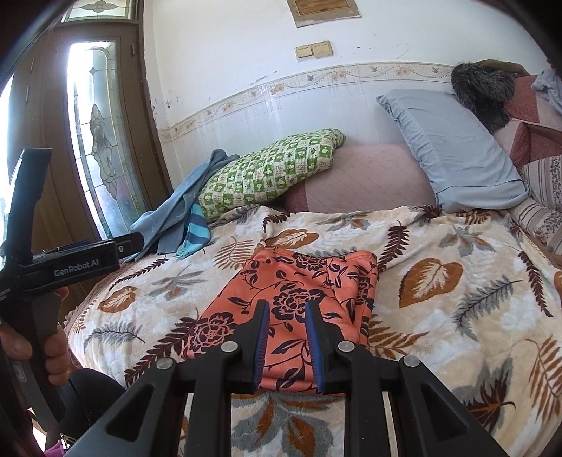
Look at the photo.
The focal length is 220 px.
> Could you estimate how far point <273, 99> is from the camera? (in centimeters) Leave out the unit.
89.2
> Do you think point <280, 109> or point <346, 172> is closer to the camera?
point <346, 172>
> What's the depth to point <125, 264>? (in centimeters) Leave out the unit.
67.5
